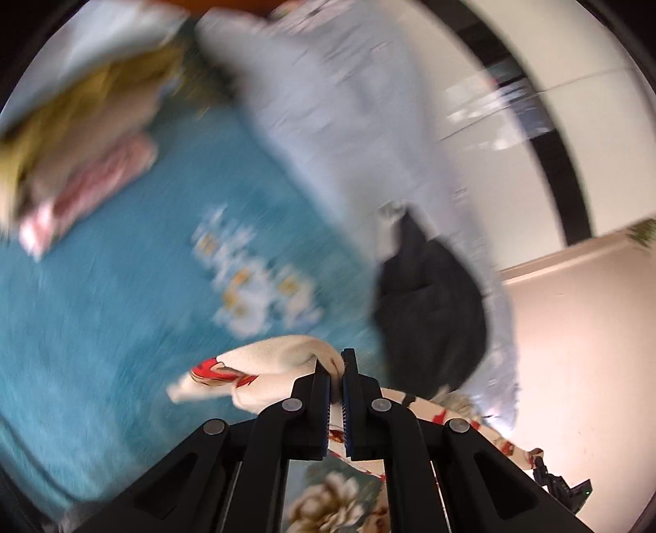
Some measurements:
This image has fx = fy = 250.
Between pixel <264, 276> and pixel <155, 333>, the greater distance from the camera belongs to pixel <264, 276>.
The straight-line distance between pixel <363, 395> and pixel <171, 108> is 48.7 cm.
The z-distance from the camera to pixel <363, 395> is 8.6 cm.
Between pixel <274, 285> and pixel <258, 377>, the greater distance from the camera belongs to pixel <274, 285>.
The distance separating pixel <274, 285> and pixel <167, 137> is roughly 29.2 cm.
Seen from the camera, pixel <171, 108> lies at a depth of 28.6 cm.
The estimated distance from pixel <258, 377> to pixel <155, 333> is 18.1 cm.
